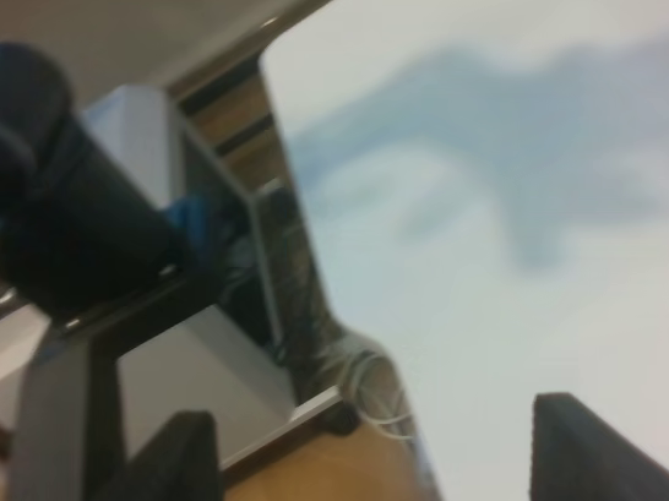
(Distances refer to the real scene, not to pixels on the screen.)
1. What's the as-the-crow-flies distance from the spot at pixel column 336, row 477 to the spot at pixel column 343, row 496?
3.8 cm
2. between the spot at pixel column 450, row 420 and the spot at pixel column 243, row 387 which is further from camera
the spot at pixel column 243, row 387
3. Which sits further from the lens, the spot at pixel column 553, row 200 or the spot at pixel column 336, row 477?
the spot at pixel column 336, row 477
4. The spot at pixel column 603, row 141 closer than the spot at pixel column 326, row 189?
yes
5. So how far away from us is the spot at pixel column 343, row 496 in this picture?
109.8 cm
